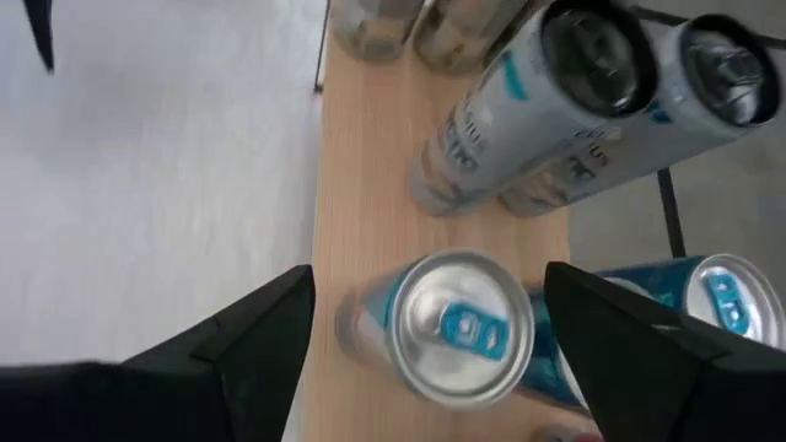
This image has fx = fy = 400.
> If the right side of the image is trimmed away right up to the gripper, is the blue-labelled can located at (714,286) removed?
Yes.
> Suppose I rotate this shot 90° counterclockwise to make it portrait. Will the soda can located at (437,323) sit higher or lower in the frame than the blue-labelled can located at (714,286)?
Lower.
